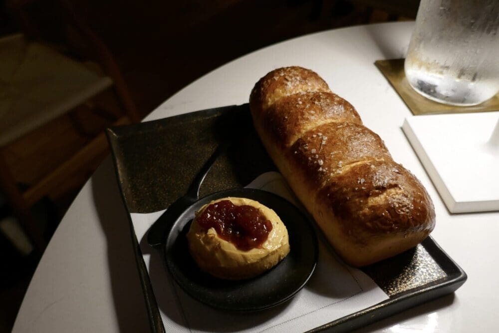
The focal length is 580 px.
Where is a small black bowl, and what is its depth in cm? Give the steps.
Location: (253, 287)
Edge pixels: (167, 266), (317, 252)
Span in the image = √((317 - 167)² + (266 - 252)²) = 151 px
Actual span ≈ 10.8 cm
Distance = focal length × actual span / span in the image = 580 × 10.8 / 151 = 41.5 cm
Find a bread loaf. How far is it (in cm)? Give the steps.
Location: (339, 167)
Edge pixels: (264, 77), (406, 248)
Span in the image = √((406 - 264)² + (248 - 77)²) = 222 px
Actual span ≈ 17.3 cm
Distance = focal length × actual span / span in the image = 580 × 17.3 / 222 = 45.2 cm
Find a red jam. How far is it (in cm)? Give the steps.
Location: (237, 224)
Edge pixels: (203, 212), (268, 235)
Span in the image = √((268 - 203)² + (235 - 212)²) = 69 px
Actual span ≈ 5.0 cm
Distance = focal length × actual span / span in the image = 580 × 5.0 / 69 = 42.0 cm
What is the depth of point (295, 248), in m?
0.430
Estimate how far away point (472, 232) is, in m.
0.459
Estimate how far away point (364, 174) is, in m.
0.427
